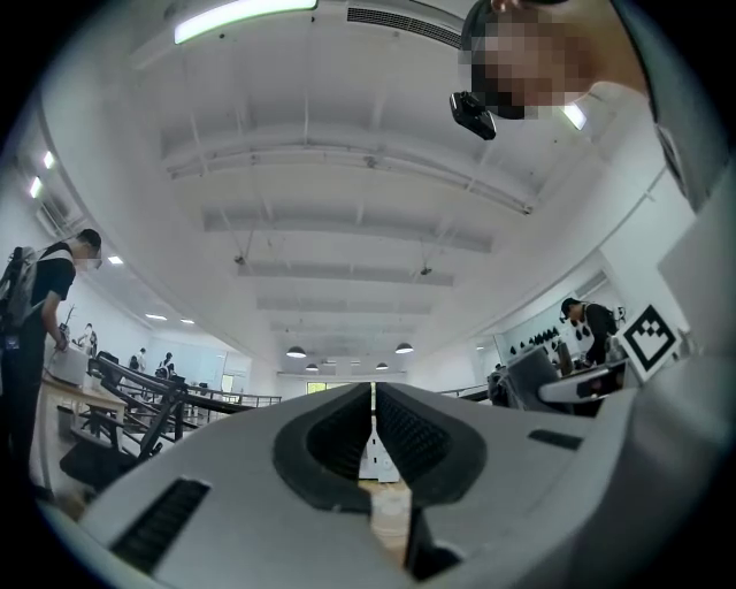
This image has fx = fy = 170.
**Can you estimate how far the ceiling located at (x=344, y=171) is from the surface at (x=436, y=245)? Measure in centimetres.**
My estimate is 201 cm.

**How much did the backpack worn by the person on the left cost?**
Can't tell from the photo.

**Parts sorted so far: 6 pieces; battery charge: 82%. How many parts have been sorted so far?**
So far, 6 pieces have been sorted.

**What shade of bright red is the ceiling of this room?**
It isn't red; it's white.

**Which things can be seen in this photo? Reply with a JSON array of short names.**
["gripper jaws", "people", "backpack", "ceiling", "ceiling lights", "hanging lamps", "black and white square marker", "table"]

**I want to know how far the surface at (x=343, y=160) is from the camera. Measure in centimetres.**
Roughly 177 cm.

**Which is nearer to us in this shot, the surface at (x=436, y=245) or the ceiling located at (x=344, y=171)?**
It's the ceiling located at (x=344, y=171).

